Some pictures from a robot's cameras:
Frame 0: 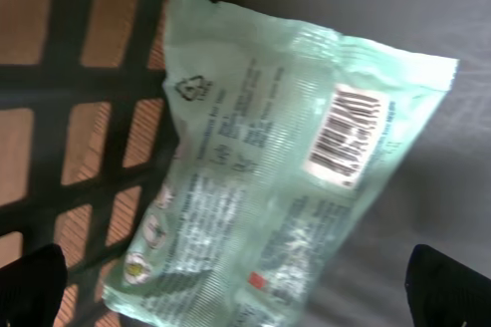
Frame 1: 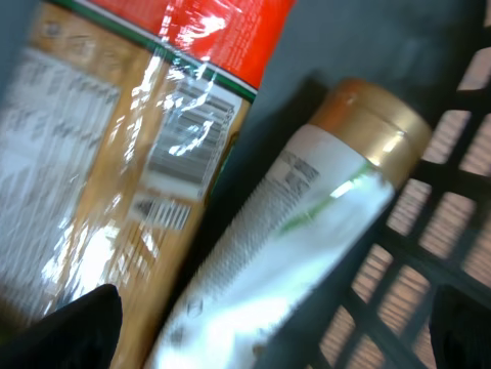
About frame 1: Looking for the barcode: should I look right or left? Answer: left
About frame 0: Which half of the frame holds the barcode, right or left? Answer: right
